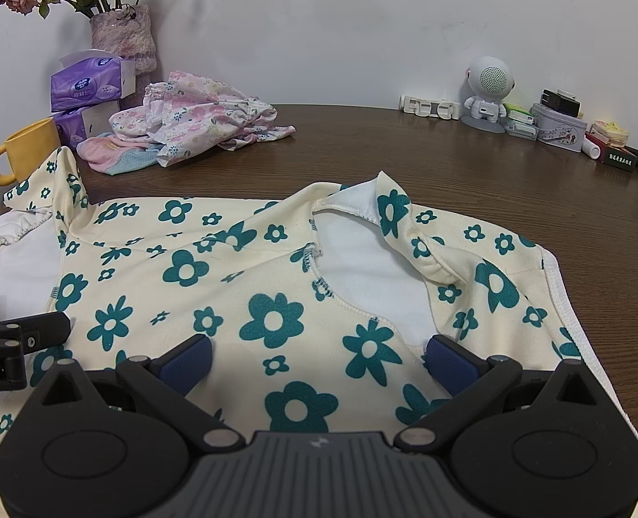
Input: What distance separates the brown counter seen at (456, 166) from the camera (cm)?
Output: About 35.3 centimeters.
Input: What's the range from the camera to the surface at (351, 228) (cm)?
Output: Somewhere near 23.5 centimeters.
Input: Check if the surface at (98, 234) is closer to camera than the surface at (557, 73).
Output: Yes
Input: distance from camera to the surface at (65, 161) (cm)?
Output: Somewhere near 23.3 centimeters.
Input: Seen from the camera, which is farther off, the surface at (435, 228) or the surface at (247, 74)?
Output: the surface at (247, 74)
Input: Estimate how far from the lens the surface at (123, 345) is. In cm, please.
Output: It's about 15.3 centimeters away.
